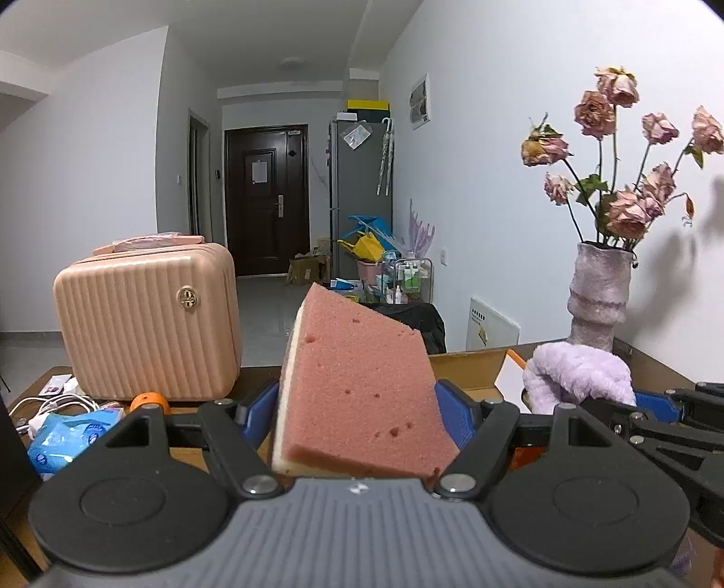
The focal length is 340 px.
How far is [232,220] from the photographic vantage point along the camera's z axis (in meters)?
4.46

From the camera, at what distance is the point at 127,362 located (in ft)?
1.39

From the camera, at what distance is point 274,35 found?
94.87 inches

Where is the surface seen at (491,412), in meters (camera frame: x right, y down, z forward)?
(0.041, 0.034, 0.095)

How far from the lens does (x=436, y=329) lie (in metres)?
1.28

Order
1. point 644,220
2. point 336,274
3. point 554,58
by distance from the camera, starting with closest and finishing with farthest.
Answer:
point 644,220, point 554,58, point 336,274

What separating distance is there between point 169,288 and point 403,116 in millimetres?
2604

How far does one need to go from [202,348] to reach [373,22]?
2902 millimetres

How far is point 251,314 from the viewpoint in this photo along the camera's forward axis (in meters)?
3.23

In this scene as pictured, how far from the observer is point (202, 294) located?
1.382ft

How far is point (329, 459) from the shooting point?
0.312ft

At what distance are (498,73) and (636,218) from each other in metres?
1.14

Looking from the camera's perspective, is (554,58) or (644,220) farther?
(554,58)

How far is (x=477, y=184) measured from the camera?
1.46 metres

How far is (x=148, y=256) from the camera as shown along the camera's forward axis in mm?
406

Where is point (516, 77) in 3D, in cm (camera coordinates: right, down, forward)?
(59.9, -86.5, 98.1)

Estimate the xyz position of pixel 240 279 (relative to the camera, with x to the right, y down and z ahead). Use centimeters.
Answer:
(-170.1, -33.5, 461.9)

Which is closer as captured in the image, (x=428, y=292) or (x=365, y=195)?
(x=428, y=292)

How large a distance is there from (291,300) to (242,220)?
1.69 metres

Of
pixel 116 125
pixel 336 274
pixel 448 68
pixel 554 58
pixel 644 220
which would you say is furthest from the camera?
pixel 336 274

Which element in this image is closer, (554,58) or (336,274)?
(554,58)

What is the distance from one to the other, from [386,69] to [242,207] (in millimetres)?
2709

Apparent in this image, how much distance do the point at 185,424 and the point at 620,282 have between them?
68.7 centimetres
